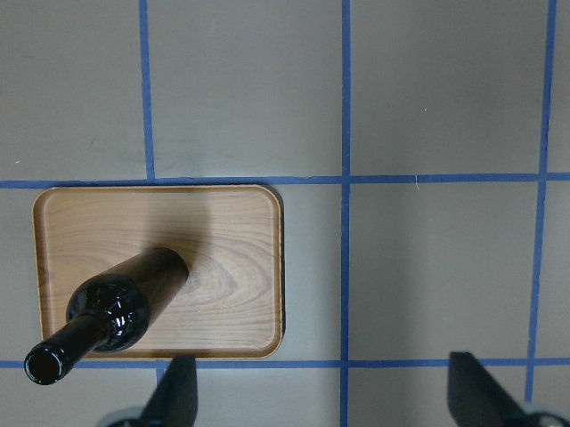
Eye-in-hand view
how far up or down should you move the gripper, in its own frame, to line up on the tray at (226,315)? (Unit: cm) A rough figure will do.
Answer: It's 11 cm down in the gripper's frame.
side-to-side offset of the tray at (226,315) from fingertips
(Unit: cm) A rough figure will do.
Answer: Roughly 9 cm to the left.
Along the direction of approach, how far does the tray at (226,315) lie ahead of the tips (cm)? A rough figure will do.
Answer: 36 cm more.
